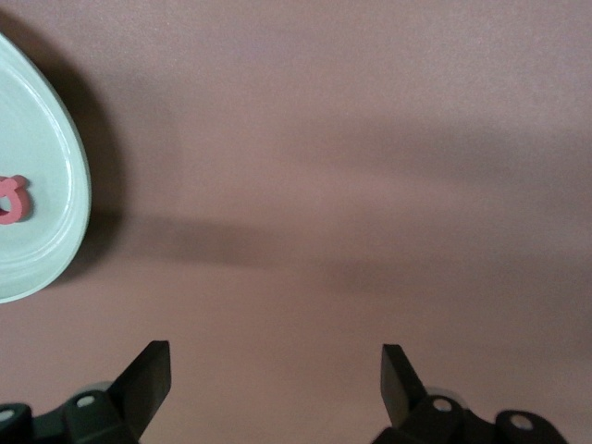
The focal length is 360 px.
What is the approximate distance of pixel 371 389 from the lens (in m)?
0.320

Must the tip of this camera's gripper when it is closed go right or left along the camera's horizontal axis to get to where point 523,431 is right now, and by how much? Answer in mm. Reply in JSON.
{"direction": "right", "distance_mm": 68}

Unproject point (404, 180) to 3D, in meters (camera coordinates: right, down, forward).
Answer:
(0.073, -0.031, 0.246)

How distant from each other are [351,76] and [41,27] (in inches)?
7.32

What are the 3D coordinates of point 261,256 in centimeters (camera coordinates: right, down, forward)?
(-2.8, 2.3, 26.8)

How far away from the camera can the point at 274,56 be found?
0.216 metres

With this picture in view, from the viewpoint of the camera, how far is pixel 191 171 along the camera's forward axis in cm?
24.3

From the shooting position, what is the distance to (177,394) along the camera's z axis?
32.0cm

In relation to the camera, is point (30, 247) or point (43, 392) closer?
point (30, 247)

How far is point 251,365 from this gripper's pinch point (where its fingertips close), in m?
0.158

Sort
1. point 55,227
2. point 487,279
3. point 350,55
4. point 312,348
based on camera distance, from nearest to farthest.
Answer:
point 350,55 < point 55,227 < point 487,279 < point 312,348

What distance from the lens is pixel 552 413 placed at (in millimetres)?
335

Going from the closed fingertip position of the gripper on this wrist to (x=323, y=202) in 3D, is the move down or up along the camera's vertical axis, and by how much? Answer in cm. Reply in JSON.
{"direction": "up", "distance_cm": 7.9}

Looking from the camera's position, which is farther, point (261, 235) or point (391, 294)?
point (391, 294)

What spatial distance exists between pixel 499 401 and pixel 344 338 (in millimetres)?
166

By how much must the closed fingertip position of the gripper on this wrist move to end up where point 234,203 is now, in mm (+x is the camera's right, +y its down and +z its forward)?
(-35, -78, 87)

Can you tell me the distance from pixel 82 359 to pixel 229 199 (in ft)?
0.651

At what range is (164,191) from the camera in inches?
9.78

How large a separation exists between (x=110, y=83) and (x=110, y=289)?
0.152 m

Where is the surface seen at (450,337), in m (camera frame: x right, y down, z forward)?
(0.127, 0.093, 0.299)

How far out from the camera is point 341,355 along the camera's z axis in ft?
0.999

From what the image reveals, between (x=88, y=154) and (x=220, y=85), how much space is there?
0.332 ft

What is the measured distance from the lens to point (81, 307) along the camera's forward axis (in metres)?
0.285

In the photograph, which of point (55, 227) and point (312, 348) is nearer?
point (55, 227)

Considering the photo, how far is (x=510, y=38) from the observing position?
0.213 metres

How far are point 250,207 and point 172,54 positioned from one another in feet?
0.352

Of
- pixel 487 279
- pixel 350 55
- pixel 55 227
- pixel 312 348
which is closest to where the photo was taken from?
pixel 350 55
